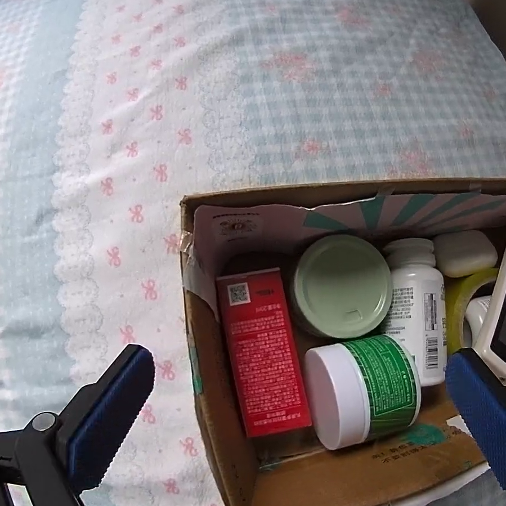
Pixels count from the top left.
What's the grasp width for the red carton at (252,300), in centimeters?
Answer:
4.1 cm
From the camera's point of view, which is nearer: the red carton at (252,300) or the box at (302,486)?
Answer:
the box
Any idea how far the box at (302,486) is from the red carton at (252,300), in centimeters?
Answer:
11.8 cm
